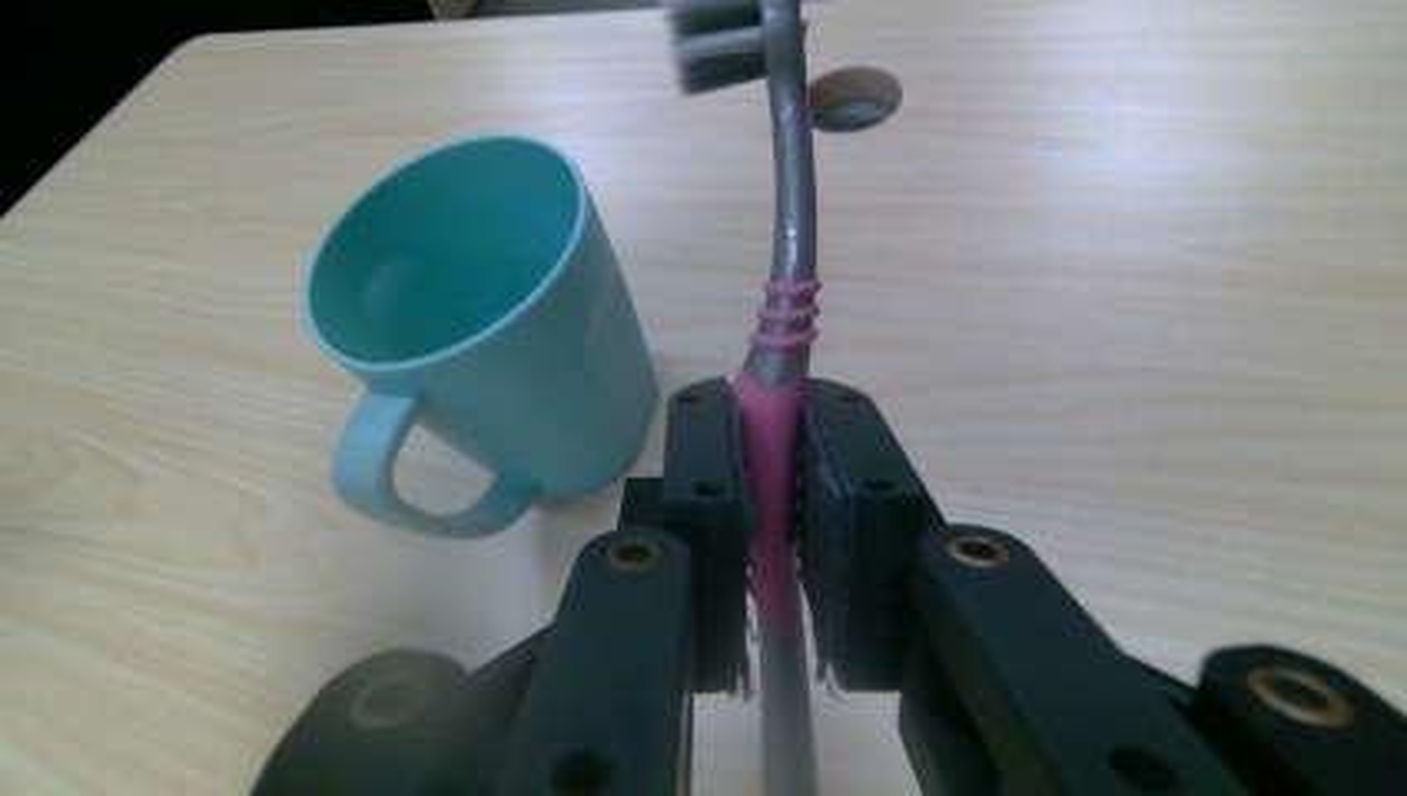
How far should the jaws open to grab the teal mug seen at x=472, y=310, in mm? 78 mm.
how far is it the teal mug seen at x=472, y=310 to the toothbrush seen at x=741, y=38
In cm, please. 19.2 cm.
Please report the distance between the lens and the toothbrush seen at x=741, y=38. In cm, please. 9.4 cm.
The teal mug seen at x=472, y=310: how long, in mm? 117 mm.
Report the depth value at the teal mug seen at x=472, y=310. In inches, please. 10.4 in.
